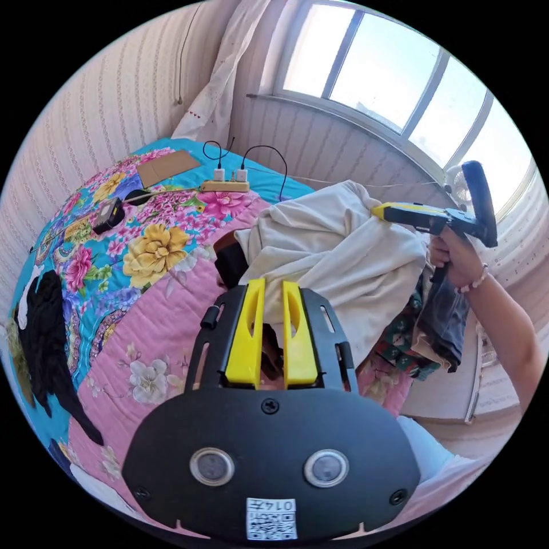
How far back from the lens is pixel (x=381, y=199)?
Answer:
About 0.940 meters.
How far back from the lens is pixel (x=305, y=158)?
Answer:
About 1.021 meters.
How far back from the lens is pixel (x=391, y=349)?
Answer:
About 0.333 meters.
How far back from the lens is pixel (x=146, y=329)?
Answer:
About 0.326 meters.
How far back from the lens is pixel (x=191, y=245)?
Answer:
About 0.464 meters.
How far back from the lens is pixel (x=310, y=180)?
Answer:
About 1.137 meters.
